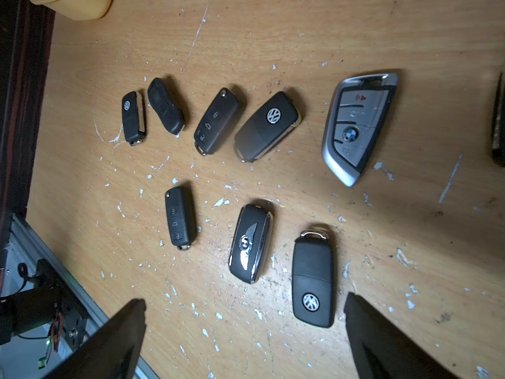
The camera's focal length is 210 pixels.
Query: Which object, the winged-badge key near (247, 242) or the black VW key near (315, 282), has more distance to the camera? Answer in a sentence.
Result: In terms of distance to the camera, between the winged-badge key near (247, 242) and the black VW key near (315, 282) the larger belongs to the winged-badge key.
